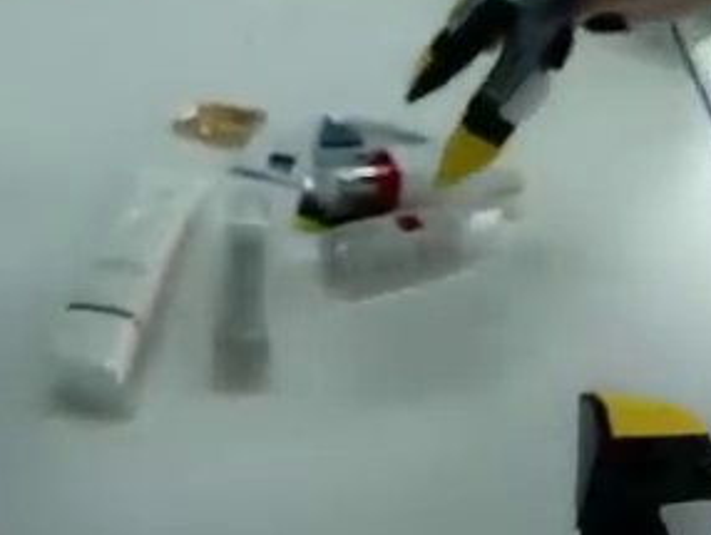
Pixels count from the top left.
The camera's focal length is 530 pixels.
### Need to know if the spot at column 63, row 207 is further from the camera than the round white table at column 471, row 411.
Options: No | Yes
Yes

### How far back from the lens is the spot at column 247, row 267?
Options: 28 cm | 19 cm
28 cm

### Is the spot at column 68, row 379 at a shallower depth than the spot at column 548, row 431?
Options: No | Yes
Yes

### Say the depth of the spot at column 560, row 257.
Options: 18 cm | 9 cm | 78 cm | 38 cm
38 cm

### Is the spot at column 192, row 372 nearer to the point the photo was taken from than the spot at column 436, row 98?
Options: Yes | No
Yes

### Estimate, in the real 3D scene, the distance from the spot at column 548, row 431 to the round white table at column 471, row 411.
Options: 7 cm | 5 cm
5 cm

